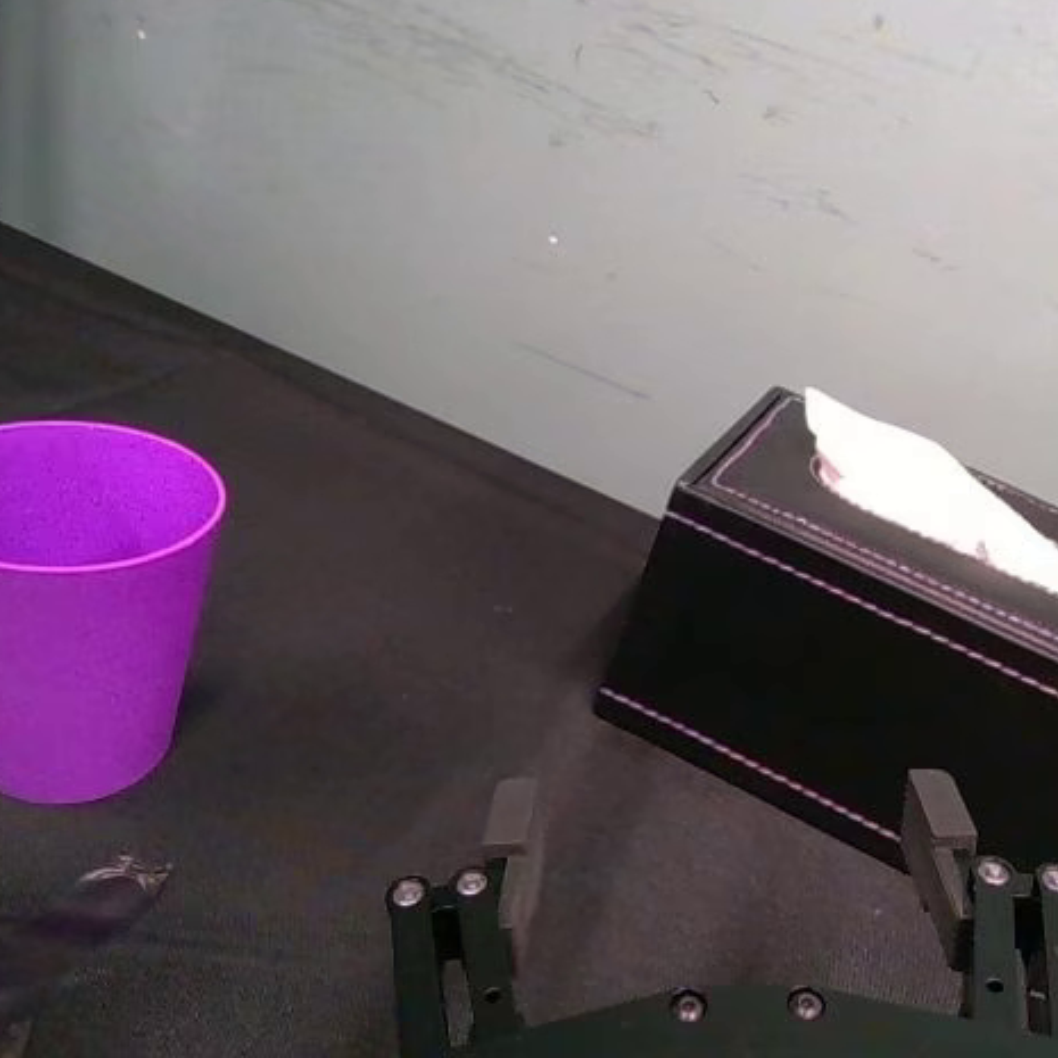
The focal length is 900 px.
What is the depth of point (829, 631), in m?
0.269
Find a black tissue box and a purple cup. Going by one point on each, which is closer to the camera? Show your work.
Black tissue box: pixel (931, 651), depth ≈ 26.0 cm
Purple cup: pixel (71, 606), depth ≈ 18.5 cm
Comparison: 18.5 < 26.0
Closer to the camera: purple cup
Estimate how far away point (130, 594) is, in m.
0.192
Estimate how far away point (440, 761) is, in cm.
27.5
